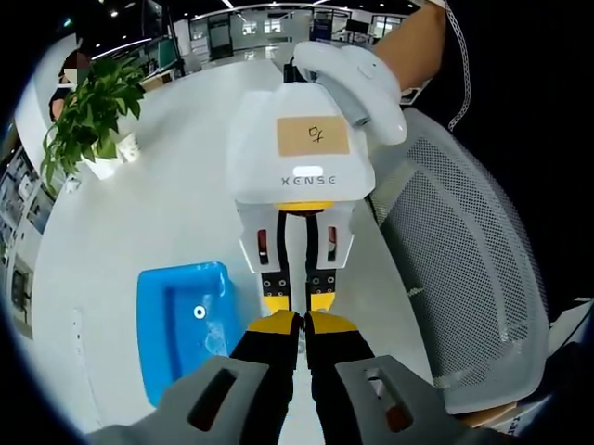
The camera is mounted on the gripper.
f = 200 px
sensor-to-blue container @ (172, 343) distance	0.17 meters
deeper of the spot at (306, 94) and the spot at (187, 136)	the spot at (187, 136)
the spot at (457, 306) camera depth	0.17 meters
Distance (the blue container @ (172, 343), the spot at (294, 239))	0.22 meters
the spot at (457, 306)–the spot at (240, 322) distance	0.27 meters
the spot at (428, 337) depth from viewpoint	0.20 meters
